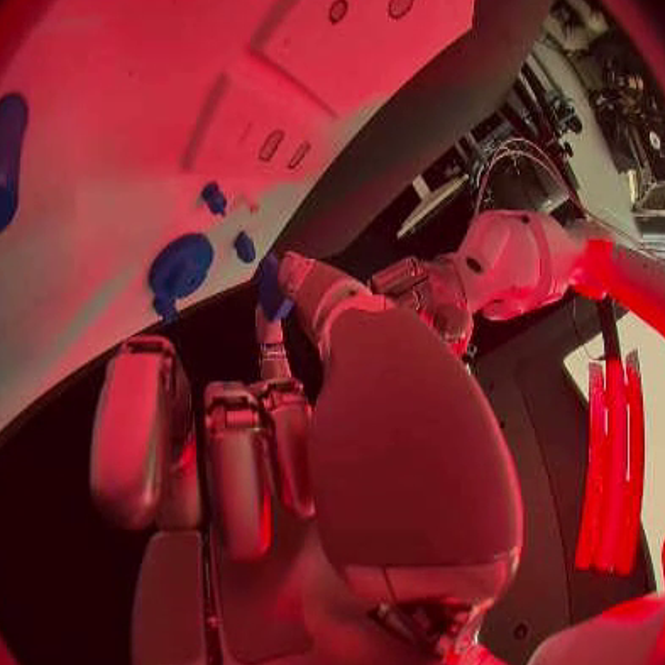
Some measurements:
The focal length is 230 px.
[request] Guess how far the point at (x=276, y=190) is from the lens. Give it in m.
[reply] 0.207 m.
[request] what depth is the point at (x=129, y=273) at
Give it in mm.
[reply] 128 mm.
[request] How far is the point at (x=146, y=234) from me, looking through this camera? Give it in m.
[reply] 0.119 m.
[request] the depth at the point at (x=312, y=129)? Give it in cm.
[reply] 15.8 cm.
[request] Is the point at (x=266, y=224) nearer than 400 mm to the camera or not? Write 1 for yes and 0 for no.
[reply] 1
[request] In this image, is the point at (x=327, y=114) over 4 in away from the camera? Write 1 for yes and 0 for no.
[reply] 1
